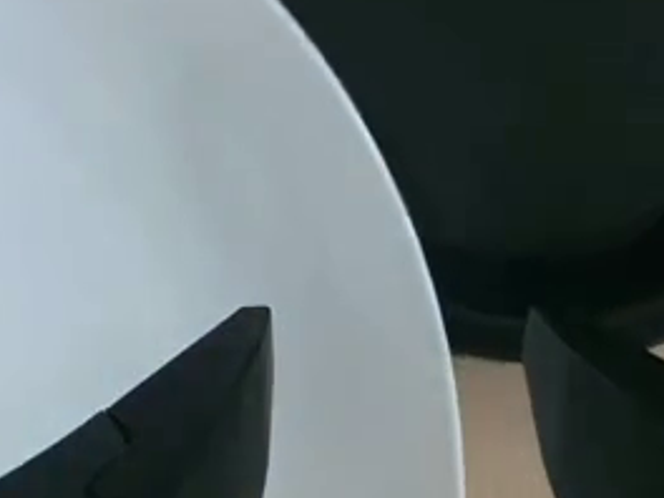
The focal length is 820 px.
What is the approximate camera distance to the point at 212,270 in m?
0.191

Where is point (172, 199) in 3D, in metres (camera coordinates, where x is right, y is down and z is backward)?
(-0.037, -0.012, -0.192)

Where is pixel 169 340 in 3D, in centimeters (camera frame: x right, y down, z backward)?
(-3.9, 2.2, -19.7)

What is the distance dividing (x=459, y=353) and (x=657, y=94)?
7.6 centimetres

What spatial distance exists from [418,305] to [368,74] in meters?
0.058

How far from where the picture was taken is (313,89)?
0.552 feet

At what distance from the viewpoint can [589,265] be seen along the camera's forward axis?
0.190 m

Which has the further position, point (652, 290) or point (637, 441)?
point (652, 290)

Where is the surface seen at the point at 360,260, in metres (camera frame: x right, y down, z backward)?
(0.006, 0.002, -0.174)

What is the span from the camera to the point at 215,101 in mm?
179

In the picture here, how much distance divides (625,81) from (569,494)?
0.404ft

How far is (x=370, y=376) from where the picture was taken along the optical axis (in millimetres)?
178

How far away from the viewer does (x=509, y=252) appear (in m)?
0.192

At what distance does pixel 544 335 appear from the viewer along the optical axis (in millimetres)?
97

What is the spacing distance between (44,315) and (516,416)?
0.390 feet

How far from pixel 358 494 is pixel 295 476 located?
0.049 ft

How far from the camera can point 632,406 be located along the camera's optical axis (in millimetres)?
76

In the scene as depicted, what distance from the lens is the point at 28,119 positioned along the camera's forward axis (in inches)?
7.72

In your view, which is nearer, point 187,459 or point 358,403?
point 187,459

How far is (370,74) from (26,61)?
0.081 meters

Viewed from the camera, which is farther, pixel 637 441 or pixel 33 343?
pixel 33 343
